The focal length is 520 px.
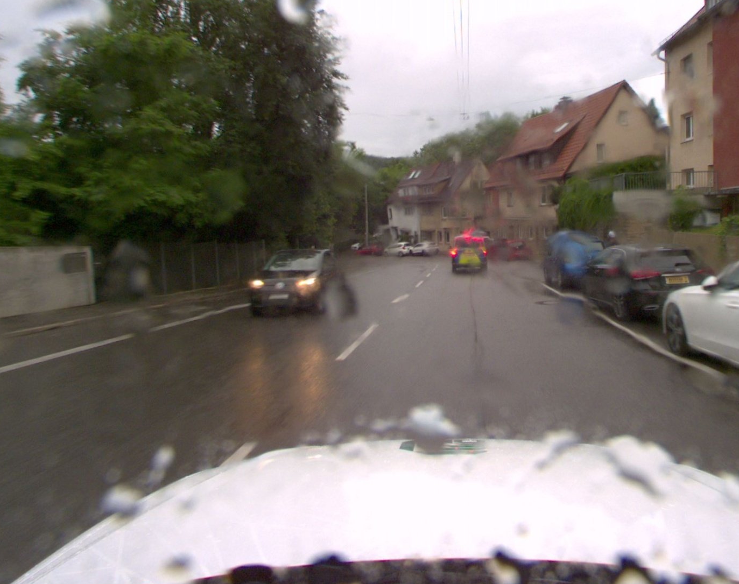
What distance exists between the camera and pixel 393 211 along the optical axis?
70.1 metres

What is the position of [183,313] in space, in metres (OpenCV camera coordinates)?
(-4.30, 0.45, 13.13)

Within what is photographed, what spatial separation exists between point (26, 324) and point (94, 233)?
544cm

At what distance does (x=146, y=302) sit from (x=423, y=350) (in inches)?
403

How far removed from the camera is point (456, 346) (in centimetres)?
764

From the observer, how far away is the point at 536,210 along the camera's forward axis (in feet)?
127

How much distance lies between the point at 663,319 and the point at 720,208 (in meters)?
16.0

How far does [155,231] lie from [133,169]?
7.74 ft

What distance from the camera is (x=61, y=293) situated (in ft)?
44.3

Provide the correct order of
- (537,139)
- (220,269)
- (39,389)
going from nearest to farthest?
(39,389), (220,269), (537,139)

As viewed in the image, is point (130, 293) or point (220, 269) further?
point (220, 269)

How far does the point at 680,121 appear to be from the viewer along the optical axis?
2457 centimetres

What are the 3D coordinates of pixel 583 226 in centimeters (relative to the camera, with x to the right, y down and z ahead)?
(1134, -335, 2609)

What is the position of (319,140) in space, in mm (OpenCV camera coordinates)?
(-1957, -6277, 21718)

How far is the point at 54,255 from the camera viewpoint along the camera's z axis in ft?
43.5

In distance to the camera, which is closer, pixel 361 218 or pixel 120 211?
pixel 120 211

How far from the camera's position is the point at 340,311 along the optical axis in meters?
12.3

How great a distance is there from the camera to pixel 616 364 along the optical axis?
623 cm

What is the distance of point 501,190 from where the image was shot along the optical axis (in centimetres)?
4757

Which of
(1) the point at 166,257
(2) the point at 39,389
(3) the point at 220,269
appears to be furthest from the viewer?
(3) the point at 220,269

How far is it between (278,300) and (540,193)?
102ft

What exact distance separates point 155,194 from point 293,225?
13153 mm

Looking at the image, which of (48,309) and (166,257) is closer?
(48,309)
